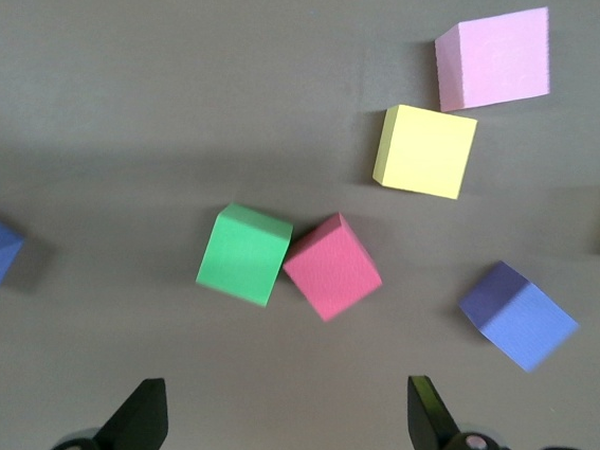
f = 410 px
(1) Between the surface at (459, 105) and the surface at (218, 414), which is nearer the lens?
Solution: The surface at (459, 105).
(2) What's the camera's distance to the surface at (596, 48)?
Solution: Roughly 340 mm.
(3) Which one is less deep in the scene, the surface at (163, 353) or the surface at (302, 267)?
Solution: The surface at (302, 267).
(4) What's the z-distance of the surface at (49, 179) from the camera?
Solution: Roughly 386 mm.
